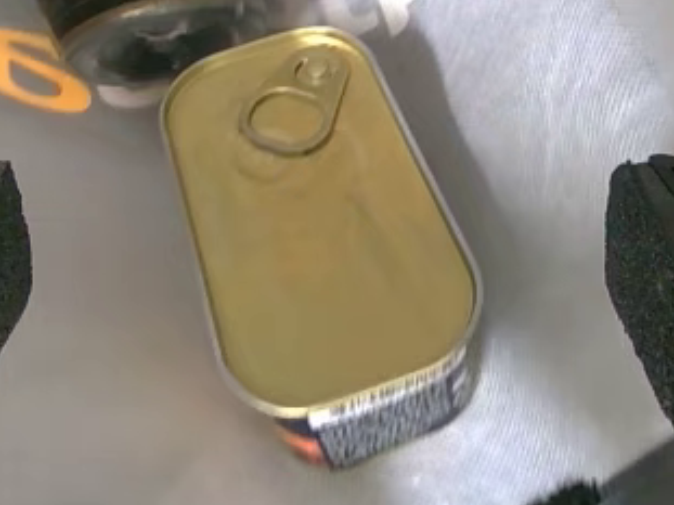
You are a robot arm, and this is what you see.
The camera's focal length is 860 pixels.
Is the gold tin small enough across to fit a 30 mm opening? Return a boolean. False
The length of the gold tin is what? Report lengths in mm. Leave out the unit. 107
